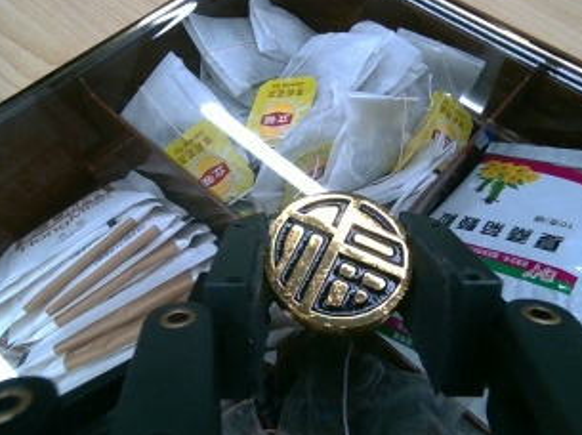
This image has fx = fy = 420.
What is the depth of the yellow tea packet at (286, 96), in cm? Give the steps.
Actual size ≈ 2.9 cm
Opposite edges: (255, 132), (305, 76)
Size in the image = sqrt((305 - 255)^2 + (132 - 76)^2) = 75 px
Depth = focal length * actual size / size in the image = 420 * 2.9 / 75 = 16.2 cm
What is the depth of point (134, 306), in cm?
12.6
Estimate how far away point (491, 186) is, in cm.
16.0
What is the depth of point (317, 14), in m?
0.201
